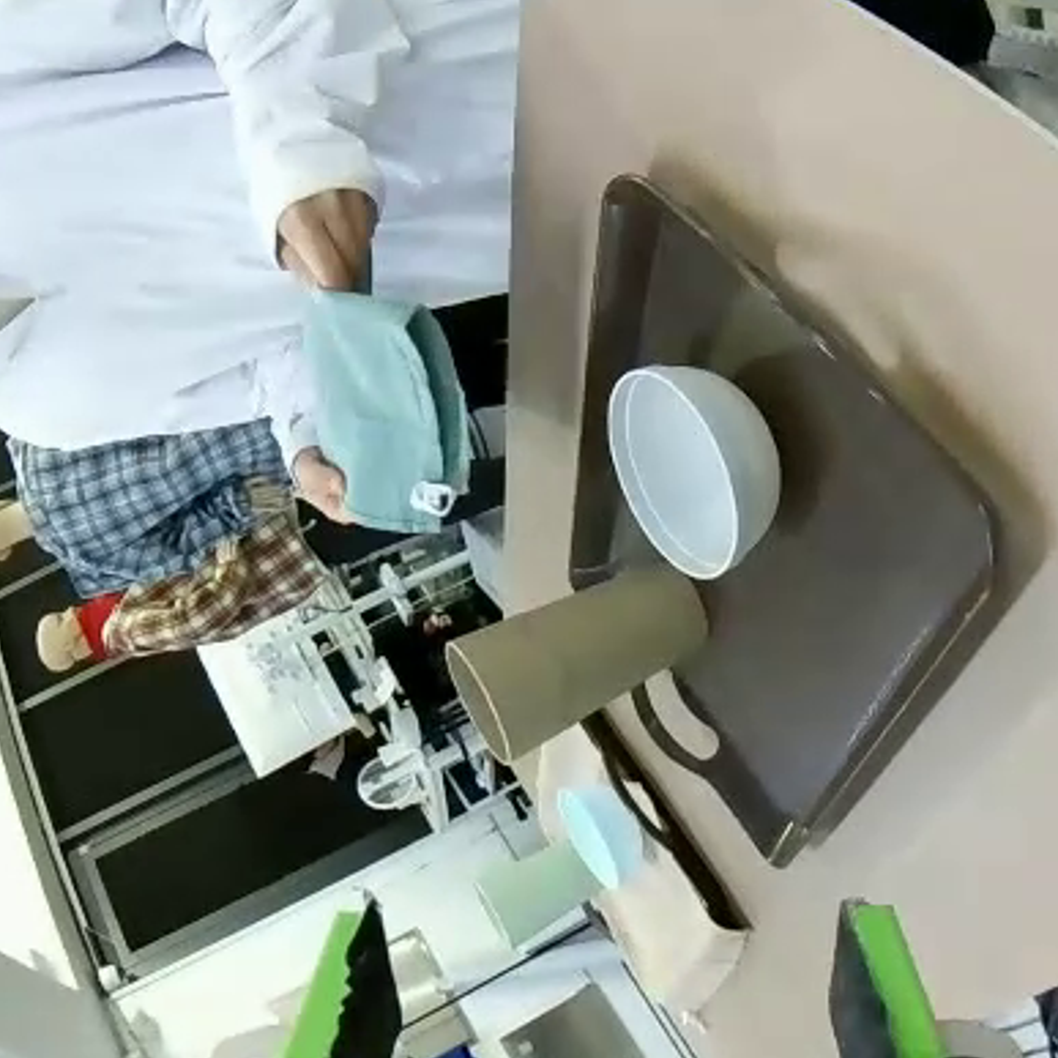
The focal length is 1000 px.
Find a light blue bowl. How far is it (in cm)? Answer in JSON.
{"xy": [600, 826], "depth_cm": 93.9}
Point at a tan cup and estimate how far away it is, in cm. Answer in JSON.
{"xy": [564, 657], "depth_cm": 60.5}
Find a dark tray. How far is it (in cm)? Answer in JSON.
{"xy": [862, 602], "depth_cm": 49.6}
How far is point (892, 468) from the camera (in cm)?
42.9
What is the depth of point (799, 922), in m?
0.757
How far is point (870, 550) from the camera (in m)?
0.468
